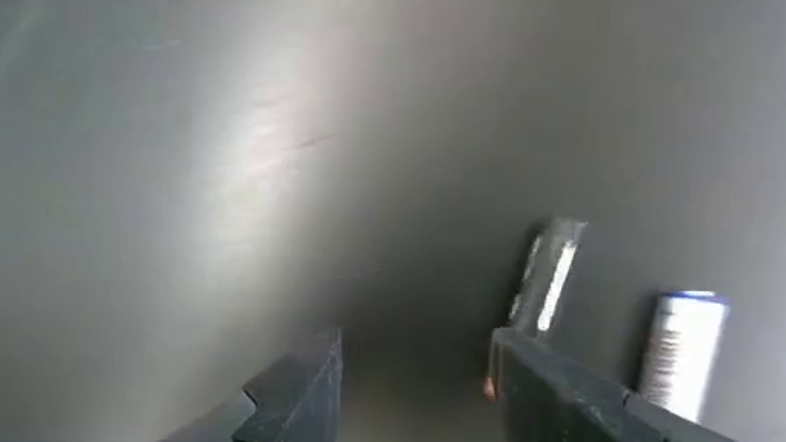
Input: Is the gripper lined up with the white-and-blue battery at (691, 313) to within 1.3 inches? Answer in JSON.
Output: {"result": false}
